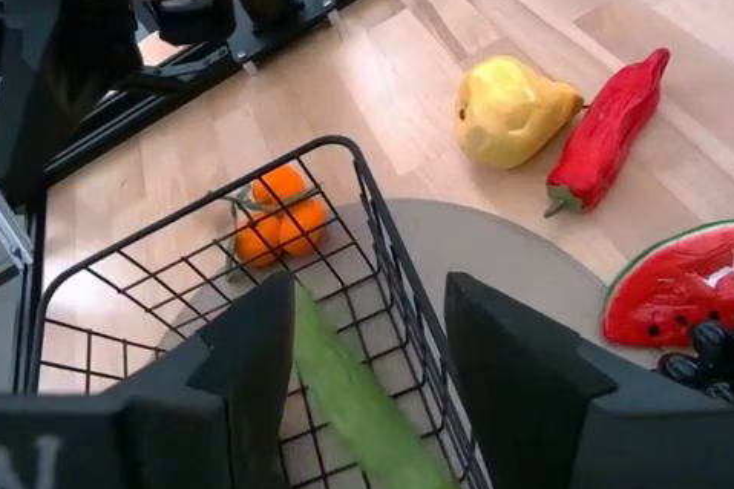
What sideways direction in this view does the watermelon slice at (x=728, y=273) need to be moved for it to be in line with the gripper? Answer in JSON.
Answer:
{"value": "left"}
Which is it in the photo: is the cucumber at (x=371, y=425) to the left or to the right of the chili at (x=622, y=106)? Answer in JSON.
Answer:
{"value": "left"}
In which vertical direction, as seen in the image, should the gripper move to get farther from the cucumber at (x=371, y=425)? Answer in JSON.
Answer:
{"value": "up"}
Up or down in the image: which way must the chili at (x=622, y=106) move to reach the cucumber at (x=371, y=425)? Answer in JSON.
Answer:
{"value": "down"}
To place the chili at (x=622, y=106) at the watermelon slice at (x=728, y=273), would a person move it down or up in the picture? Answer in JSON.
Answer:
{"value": "down"}
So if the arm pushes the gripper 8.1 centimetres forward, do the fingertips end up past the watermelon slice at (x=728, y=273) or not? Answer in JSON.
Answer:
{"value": false}
